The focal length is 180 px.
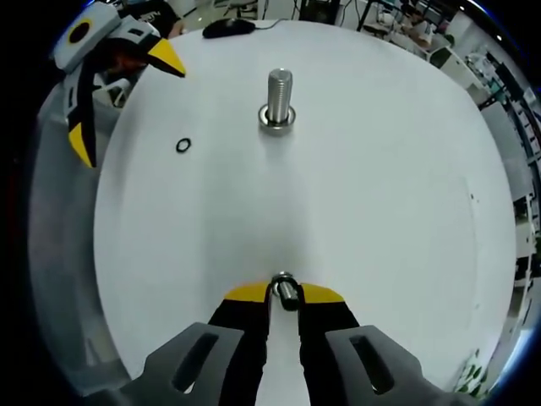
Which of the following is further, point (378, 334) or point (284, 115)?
point (284, 115)

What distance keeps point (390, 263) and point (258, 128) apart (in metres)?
0.191

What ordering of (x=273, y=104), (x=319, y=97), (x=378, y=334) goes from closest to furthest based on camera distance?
(x=378, y=334)
(x=273, y=104)
(x=319, y=97)

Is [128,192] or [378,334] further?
[128,192]

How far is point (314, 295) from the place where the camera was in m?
0.089

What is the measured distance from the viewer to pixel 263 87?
7.34 inches

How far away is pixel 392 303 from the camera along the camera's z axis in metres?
0.137

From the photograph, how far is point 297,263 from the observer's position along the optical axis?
0.472 ft

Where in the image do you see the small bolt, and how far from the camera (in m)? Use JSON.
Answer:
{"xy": [286, 292], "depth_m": 0.126}

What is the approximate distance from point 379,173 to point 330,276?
0.117m

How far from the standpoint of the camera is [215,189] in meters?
0.155

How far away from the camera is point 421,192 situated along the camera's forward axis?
16.6cm

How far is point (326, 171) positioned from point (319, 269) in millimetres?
90

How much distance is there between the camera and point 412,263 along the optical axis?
0.147 m

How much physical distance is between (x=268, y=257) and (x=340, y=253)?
63 mm

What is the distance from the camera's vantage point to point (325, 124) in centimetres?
17.7

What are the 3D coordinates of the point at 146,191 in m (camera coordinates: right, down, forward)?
(-0.137, -0.016, 0.151)

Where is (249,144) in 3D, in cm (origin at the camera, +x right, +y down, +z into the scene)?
(-2.7, -6.1, 16.7)
